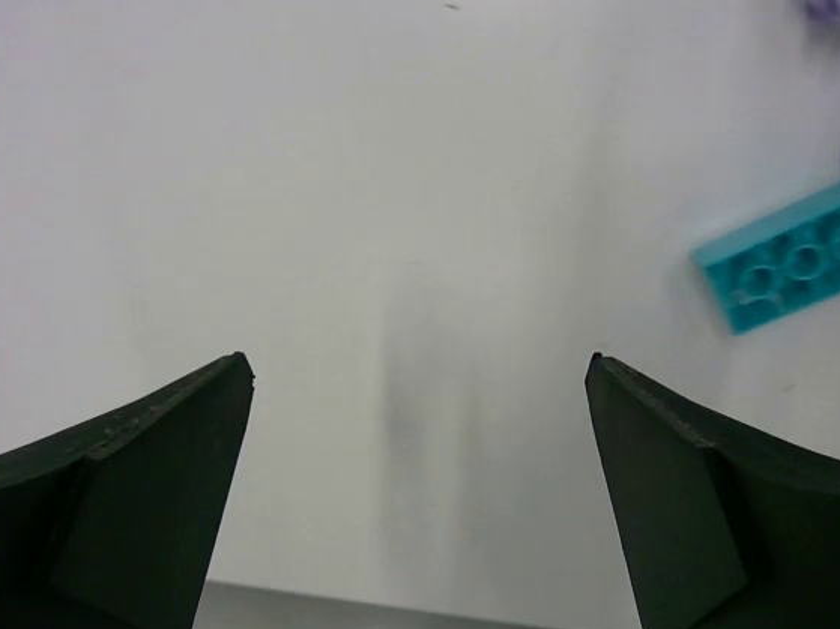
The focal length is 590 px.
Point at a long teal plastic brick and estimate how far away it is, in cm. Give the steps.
Position in the image: (837, 239)
Endpoints: (787, 206), (826, 297)
Apparent span = sqrt((826 - 787)**2 + (297 - 206)**2) = 99 px
True span ~ 3.5 cm
Distance = focal length * true span / apparent span = 590 * 3.5 / 99 = 20.9 cm
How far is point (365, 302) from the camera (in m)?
0.262
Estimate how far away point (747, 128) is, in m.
0.211
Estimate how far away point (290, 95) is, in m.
0.235
